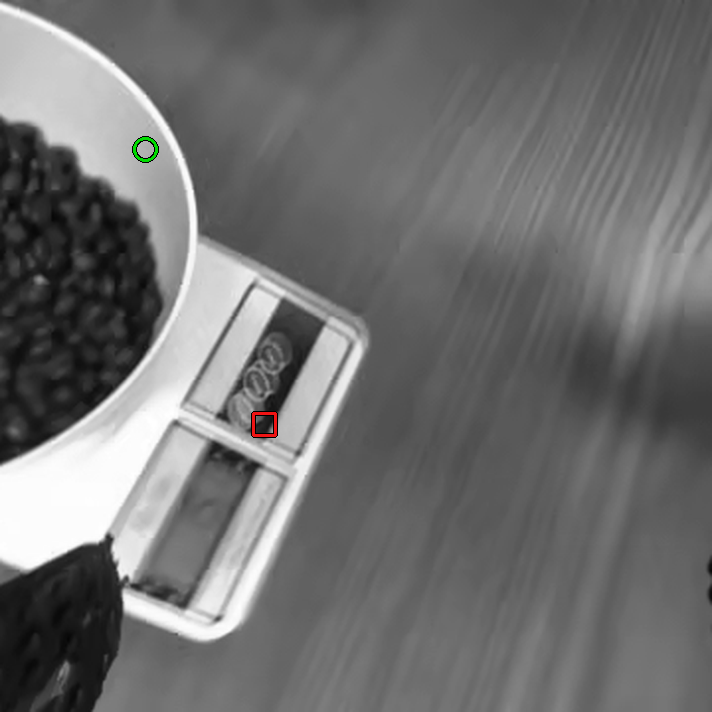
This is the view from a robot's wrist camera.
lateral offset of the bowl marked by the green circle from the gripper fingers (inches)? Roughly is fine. Left by 4 in.
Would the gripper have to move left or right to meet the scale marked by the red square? Left.
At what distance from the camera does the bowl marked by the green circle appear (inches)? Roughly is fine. 9 in.
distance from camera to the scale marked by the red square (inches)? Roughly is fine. 11 in.
